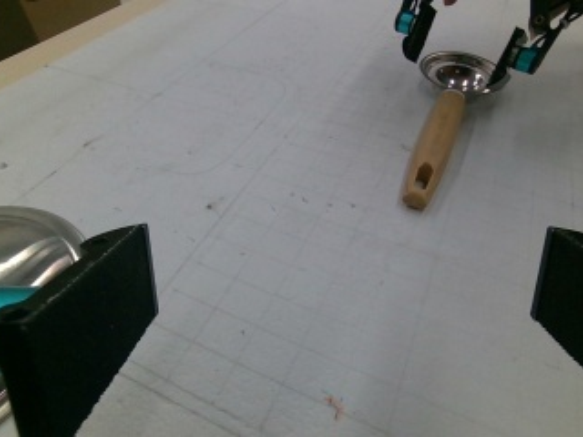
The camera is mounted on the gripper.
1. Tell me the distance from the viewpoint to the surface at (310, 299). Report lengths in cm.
around 20.2 cm
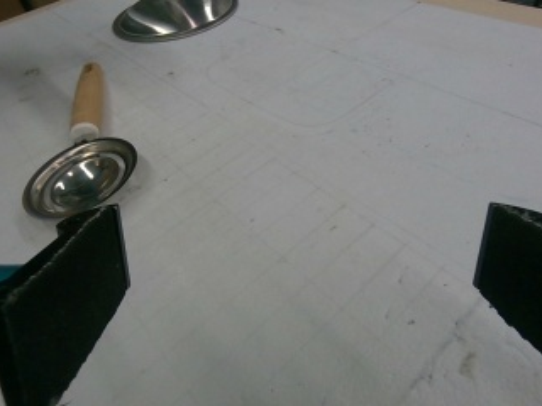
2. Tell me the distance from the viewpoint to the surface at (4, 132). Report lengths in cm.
around 29.3 cm
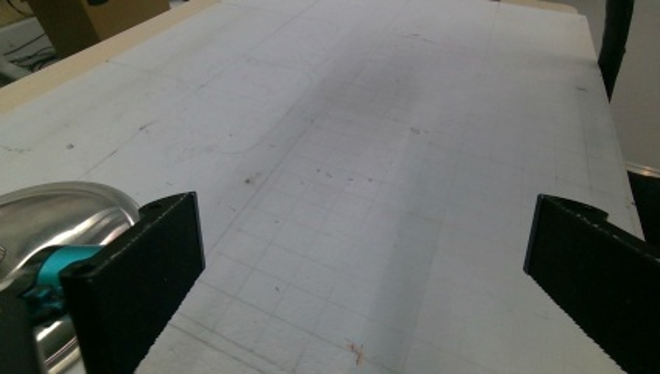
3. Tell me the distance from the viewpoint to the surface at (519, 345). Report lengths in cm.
around 17.0 cm
